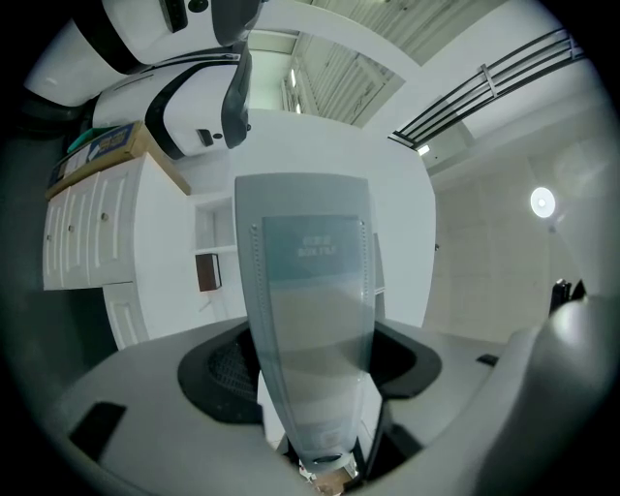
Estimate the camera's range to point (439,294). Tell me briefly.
The depth is 3113 millimetres.
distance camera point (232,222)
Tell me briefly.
The depth is 823 millimetres.
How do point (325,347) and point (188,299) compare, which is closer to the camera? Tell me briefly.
Point (325,347), I think.
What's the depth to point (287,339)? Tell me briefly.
Estimated at 72 millimetres.
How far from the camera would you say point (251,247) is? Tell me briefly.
Looks like 69 millimetres.
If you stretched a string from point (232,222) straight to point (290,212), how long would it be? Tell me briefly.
Close to 898 millimetres.
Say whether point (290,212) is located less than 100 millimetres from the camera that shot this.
yes
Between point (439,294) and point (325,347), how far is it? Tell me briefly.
Looks like 4741 millimetres.
